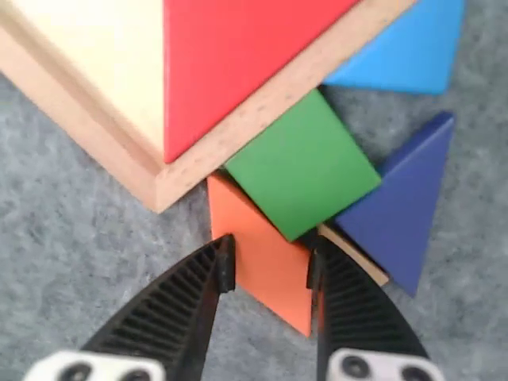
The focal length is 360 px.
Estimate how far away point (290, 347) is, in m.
0.148
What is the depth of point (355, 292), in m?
0.098
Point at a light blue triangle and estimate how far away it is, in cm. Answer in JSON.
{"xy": [405, 51], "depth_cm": 9.6}
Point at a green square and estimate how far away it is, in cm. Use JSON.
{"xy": [302, 167], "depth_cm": 10.8}
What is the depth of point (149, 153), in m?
0.109
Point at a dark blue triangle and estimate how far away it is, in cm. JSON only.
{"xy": [401, 215], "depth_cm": 11.8}
